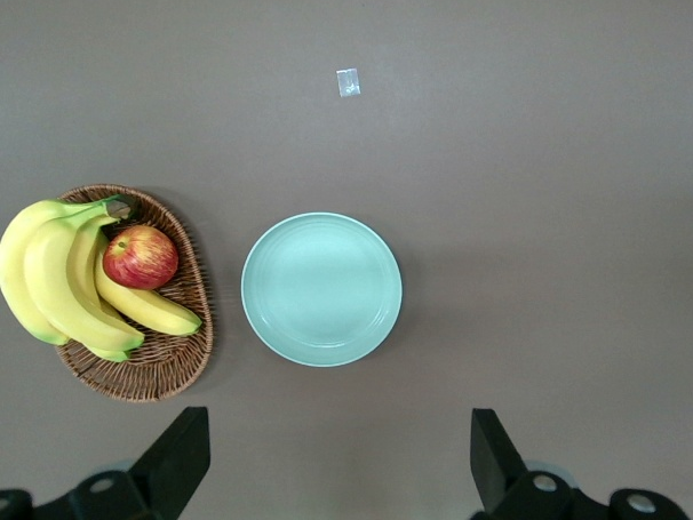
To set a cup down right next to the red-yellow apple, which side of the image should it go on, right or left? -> left
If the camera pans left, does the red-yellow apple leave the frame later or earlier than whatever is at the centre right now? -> later
